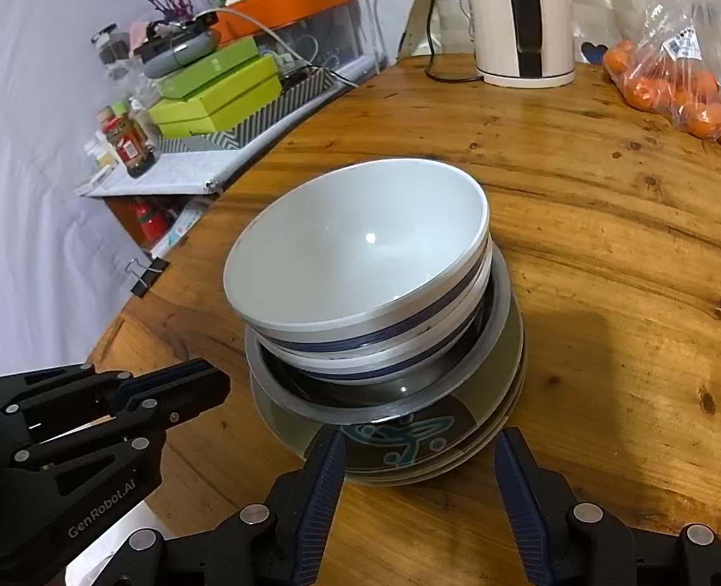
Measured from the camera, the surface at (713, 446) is 0.128 m away.
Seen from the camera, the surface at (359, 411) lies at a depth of 0.143 m.
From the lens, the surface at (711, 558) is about 0.040 m away.
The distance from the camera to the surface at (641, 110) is 0.347 m.
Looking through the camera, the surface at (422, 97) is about 0.480 m away.
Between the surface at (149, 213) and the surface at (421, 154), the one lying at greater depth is the surface at (149, 213).
